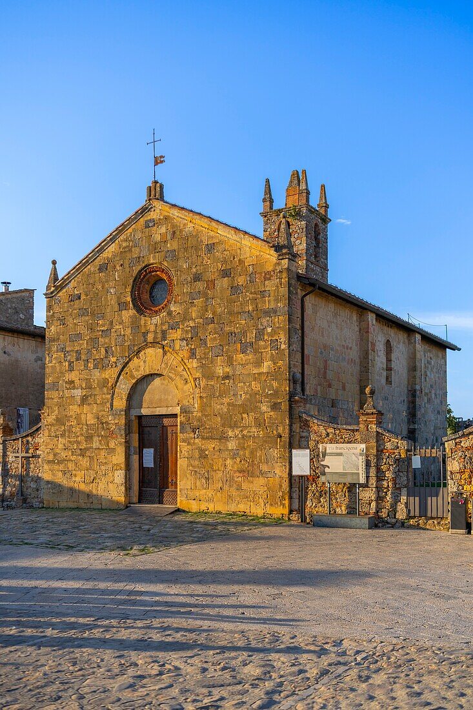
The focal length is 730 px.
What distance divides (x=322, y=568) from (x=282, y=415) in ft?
22.7

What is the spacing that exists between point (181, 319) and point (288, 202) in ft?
29.4

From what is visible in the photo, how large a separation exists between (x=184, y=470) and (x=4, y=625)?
11428 mm

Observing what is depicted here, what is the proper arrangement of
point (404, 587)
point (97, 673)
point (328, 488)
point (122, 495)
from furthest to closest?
1. point (122, 495)
2. point (328, 488)
3. point (404, 587)
4. point (97, 673)

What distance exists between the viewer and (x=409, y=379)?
25.4 metres

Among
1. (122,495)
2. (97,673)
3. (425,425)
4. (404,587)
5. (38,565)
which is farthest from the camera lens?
(425,425)

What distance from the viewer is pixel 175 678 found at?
5.98m

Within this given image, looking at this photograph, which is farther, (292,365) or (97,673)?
(292,365)

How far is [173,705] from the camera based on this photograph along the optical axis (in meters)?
5.39

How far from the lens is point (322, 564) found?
11227mm

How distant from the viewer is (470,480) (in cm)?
1506

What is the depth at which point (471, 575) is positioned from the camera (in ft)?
33.8

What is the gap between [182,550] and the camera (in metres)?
13.0

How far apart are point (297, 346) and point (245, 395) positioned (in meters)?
1.80

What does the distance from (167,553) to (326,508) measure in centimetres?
517

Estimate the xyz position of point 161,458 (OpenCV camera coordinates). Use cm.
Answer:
(-208, 287, 2023)

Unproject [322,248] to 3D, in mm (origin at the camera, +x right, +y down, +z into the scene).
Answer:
(3235, -3995, 27281)

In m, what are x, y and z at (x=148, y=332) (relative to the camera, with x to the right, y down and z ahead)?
(-2.48, -0.64, 20.48)

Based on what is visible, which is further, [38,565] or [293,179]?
[293,179]

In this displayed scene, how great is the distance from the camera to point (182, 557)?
1225 centimetres

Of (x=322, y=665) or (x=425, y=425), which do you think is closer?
(x=322, y=665)

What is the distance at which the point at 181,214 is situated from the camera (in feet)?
66.1

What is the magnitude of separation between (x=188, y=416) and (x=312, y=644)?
41.6 feet
